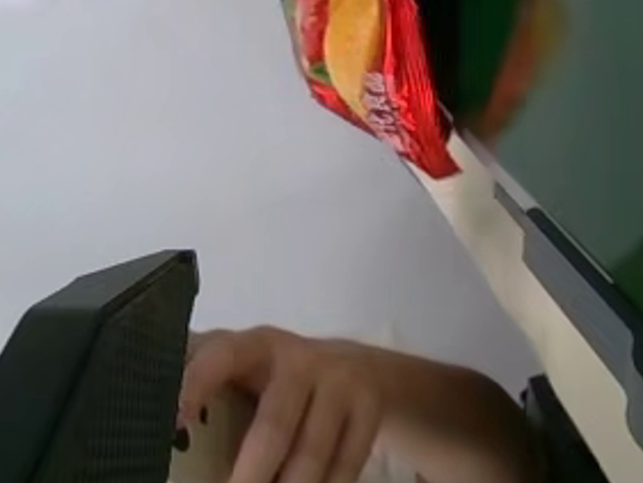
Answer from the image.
Question: Need to know how much deeper the point at (284,346) is than the point at (316,78).
Answer: approximately 4.2 inches

Question: The point at (65,376) or the point at (355,113), which one's closer?
Answer: the point at (65,376)

Question: Which object has the greater depth, the point at (355,74) or the point at (522,429)?
Answer: the point at (522,429)

Question: Given 7 inches, is the point at (632,415) nearer the camera than that? Return a boolean.
Answer: true

